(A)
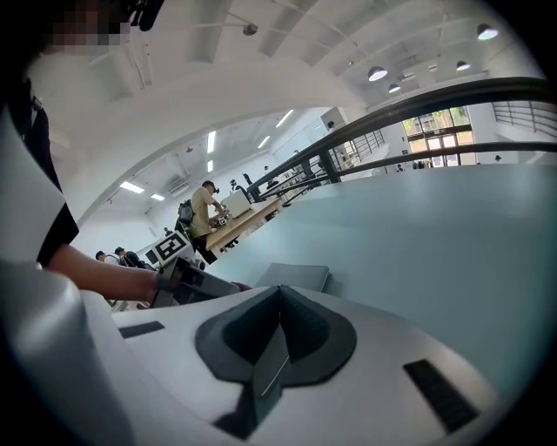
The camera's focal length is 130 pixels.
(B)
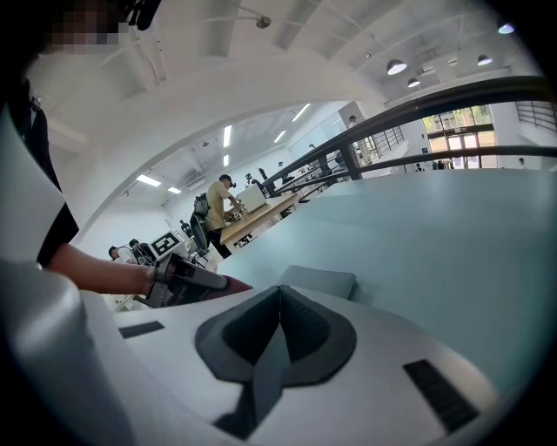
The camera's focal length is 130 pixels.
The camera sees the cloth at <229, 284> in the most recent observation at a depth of 21 cm.
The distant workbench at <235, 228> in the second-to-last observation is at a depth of 110 cm.
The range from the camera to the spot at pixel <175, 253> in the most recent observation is 21 cm.
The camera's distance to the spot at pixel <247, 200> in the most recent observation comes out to 150 cm.
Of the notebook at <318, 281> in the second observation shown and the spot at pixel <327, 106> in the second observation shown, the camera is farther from the spot at pixel <327, 106> in the second observation shown.
